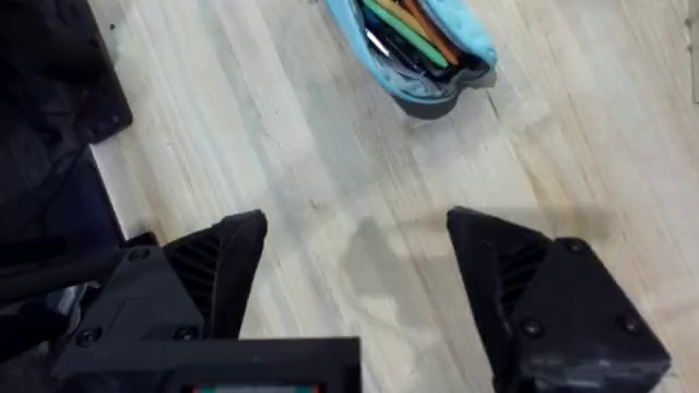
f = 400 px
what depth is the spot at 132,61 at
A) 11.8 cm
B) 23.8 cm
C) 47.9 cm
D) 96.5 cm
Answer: C
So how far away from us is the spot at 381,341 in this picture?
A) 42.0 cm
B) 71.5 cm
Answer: A
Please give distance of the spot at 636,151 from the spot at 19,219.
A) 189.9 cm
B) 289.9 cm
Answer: A
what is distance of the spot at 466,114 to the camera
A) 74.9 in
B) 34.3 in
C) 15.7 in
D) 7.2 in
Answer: C
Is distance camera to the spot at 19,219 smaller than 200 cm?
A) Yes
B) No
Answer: A
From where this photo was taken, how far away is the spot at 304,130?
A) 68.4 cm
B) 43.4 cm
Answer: B
